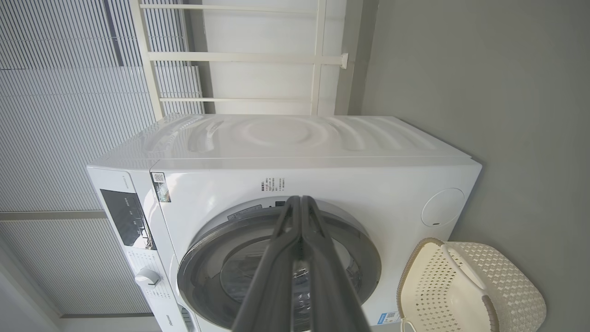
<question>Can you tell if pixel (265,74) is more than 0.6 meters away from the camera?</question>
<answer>Yes</answer>
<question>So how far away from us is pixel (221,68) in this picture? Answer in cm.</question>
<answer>Close to 118.3 centimeters.</answer>
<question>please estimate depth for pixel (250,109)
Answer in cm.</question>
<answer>Somewhere near 128.7 centimeters.</answer>
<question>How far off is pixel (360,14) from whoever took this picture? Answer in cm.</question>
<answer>That's 100.3 centimeters.</answer>
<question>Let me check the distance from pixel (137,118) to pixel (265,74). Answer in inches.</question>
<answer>Roughly 31.7 inches.</answer>
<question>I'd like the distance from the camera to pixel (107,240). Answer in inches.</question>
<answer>Estimated at 65.8 inches.</answer>
